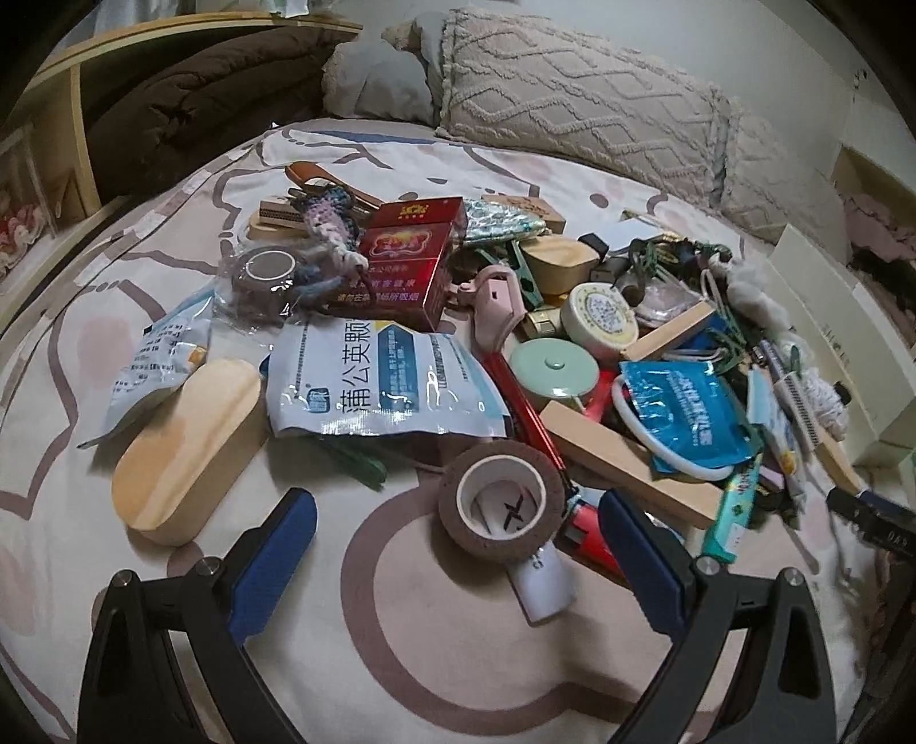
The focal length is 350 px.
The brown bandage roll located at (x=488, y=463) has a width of 0.04m.
